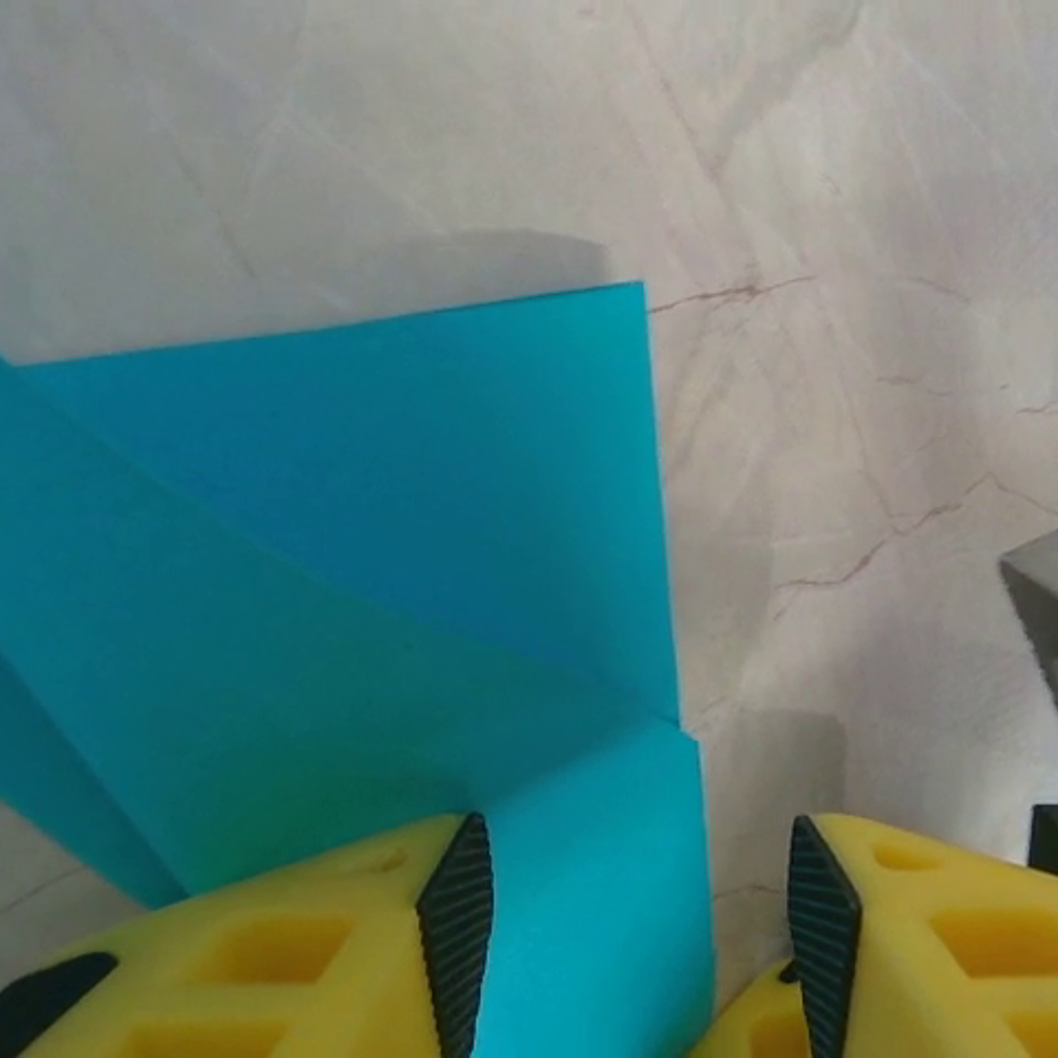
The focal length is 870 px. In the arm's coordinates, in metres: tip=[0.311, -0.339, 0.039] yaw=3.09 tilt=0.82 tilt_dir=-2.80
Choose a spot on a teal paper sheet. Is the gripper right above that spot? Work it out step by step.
Teal paper sheet: pixel (206, 627)
Going straight down, the gripper lands at: (542, 807)
Offset right in the image ≈ -0.036 m
Offset up in the image ≈ 0.030 m
Image right, in the arm's axes = (cos(yaw), sin(yaw)) = (cos(3.09), sin(3.09)) = (-0.999, 0.052)
Image up, in the arm's axes = (-sin(yaw), cos(yaw)) = (-0.052, -0.999)
Move = offset right × image right + offset up × image up = -0.036 × (-0.999, 0.052) + 0.030 × (-0.052, -0.999) = (0.034, -0.032) m
New position = tip + move = (0.311, -0.339) + (0.034, -0.032) = (0.345, -0.371) m
Length of the move = √(0.034² + (-0.032)²) = 0.047 m
Lined up (within 0.02 m)? 0.047 ≥ 0.02, so no
